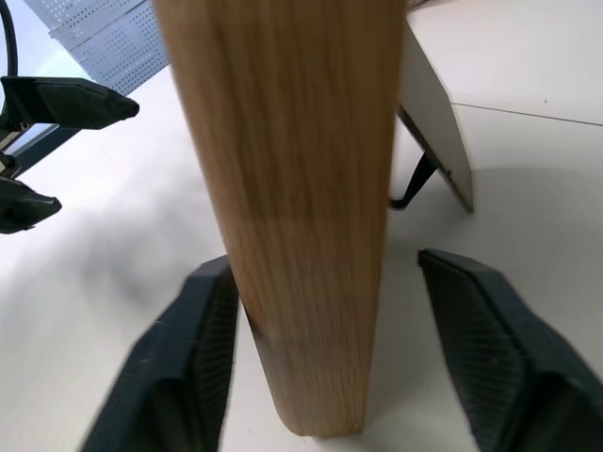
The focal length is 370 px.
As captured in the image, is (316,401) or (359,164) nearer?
(359,164)

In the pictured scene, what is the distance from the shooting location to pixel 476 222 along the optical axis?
0.178 m

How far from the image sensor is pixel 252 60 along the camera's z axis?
0.051 m

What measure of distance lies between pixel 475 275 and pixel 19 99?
0.239 meters

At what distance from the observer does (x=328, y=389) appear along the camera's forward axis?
0.337ft

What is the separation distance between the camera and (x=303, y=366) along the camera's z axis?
9.4 centimetres

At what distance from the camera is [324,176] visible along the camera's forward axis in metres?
0.060

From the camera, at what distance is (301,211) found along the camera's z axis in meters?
0.063

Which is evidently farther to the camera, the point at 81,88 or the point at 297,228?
the point at 81,88

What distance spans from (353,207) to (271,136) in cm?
1.8

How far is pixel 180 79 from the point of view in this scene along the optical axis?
0.054 metres

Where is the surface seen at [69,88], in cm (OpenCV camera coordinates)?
(-12.3, -7.4, 20.0)

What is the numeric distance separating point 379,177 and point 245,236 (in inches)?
0.99

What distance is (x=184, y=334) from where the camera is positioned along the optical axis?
0.206ft

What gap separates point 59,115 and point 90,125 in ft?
0.054

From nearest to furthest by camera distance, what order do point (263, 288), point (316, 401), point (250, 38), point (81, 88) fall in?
point (250, 38)
point (263, 288)
point (316, 401)
point (81, 88)

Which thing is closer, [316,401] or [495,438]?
[495,438]

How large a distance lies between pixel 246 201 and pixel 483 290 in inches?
1.92

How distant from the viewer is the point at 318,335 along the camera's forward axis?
85 mm

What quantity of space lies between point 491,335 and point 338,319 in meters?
0.030

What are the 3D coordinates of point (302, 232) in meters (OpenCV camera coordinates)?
(0.001, 0.001, 0.065)

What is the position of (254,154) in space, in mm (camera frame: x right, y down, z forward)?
(-7, -11, 58)

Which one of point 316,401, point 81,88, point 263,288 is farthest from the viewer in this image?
point 81,88
